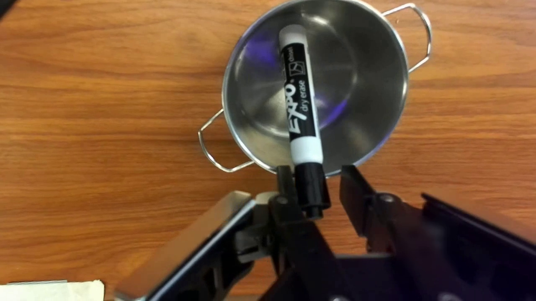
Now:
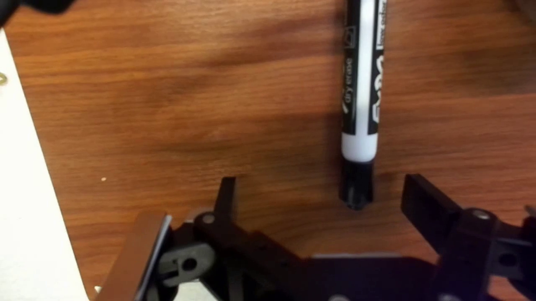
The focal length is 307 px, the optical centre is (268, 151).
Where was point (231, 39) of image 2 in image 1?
[57, 117]
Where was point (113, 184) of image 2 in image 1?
out of view
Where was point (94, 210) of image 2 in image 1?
out of view
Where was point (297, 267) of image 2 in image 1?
on the gripper
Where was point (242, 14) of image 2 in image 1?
[64, 102]
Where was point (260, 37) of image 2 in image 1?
[79, 119]
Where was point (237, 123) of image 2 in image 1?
[66, 173]
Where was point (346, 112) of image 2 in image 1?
moved
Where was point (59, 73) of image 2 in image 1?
out of view
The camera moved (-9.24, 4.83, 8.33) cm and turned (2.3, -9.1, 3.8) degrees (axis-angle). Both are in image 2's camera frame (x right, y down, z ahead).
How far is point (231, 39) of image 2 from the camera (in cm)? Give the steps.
In image 1: (57, 117)
Lens distortion: small
Corrected for the turn = (57, 117) rotated by (-2.3, 9.1, -3.8) degrees = (121, 143)
Shift in x = 121 - 231 = -110 px
Pixels from centre = 121 - 268 = -147 px
Depth = (focal length * move right - pixels from centre * move ahead) / shift = (307 * (-9.24) - (-147) * 8.33) / (-110) = (-2836.68 - (-1224.51)) / (-110) = -1612.17 / (-110) = 14.7 cm
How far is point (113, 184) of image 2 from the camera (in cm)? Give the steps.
In image 1: out of view, so can't triangulate
Depth ≈ 17.5 cm
